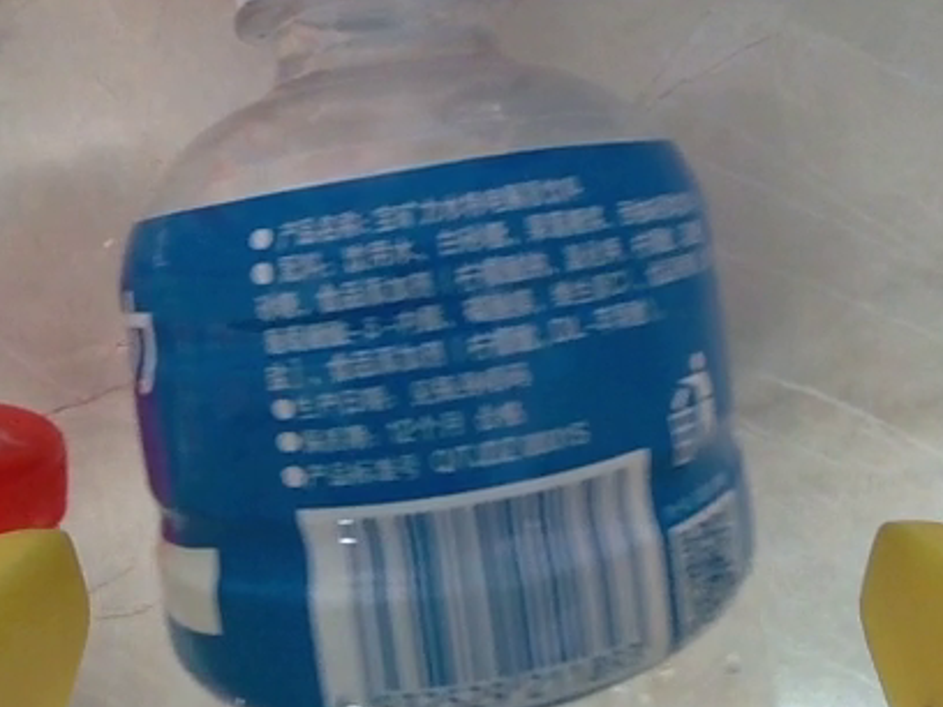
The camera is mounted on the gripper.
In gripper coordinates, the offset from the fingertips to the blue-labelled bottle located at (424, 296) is 0 centimetres to the left, 3 centimetres up and 0 centimetres back.
